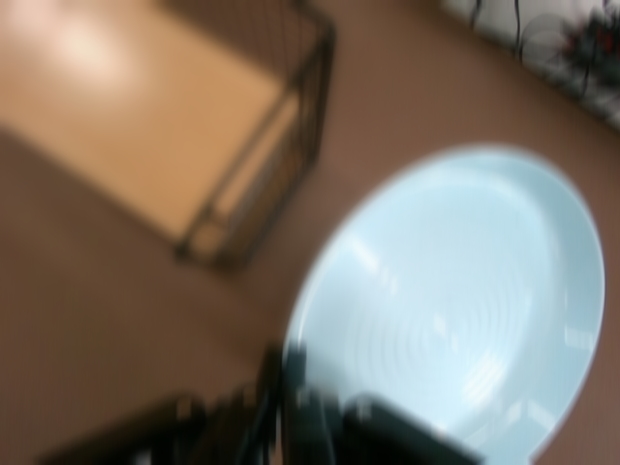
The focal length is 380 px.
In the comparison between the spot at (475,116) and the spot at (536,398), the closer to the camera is the spot at (536,398).
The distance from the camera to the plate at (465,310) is 0.195 m.
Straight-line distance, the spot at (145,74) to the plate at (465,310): 0.387 m.
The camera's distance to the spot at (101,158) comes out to 0.395 m.
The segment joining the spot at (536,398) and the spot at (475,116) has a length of 0.357 m.
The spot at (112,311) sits 0.435 m from the camera.
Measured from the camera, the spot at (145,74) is 0.395 m away.
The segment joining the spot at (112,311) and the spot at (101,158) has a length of 0.176 m.
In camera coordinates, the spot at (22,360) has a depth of 0.428 m.
